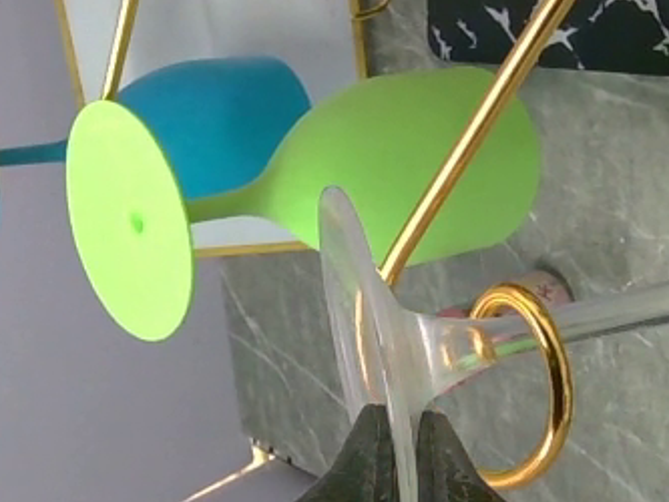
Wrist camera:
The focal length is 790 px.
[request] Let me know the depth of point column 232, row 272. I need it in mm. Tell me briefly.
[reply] Point column 232, row 272 lies at roughly 768 millimetres from the camera.
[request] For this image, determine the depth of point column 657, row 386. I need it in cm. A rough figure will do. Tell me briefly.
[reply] From the viewpoint of this photo, point column 657, row 386 is 45 centimetres away.
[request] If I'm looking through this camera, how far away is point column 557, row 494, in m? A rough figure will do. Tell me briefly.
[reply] In camera coordinates, point column 557, row 494 has a depth of 0.53 metres.
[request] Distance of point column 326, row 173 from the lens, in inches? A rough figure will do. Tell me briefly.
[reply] Along the camera's viewing axis, point column 326, row 173 is 11 inches out.
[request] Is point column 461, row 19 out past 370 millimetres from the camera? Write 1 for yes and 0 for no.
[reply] 1
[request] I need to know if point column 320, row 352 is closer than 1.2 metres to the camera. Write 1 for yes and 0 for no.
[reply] 1
